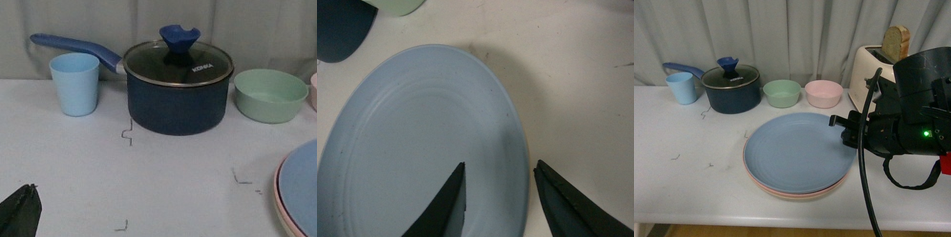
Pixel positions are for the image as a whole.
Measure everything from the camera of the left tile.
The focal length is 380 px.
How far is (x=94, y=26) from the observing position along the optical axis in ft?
2.05

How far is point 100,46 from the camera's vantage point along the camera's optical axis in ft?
2.05

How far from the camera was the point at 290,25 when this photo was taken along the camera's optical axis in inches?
25.37

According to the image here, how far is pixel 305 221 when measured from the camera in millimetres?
414

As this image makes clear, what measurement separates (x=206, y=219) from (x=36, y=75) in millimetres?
432

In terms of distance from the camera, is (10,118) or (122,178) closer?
(122,178)

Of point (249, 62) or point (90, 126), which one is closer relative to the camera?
point (90, 126)

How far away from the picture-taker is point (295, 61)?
69.3cm

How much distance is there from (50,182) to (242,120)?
0.32 meters

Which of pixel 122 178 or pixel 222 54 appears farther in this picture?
pixel 222 54

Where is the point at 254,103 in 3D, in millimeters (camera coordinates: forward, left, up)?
(596, -150, 24)

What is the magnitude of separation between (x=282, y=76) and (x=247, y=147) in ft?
0.61

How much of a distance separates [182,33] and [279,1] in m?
0.18

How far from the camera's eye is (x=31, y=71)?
69.0 centimetres

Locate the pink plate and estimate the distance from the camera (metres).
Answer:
(277, 193), 0.425 metres

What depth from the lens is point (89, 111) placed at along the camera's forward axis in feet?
2.02

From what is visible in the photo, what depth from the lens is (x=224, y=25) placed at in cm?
62.8

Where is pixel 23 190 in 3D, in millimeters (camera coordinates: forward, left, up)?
(94, 33, -18)
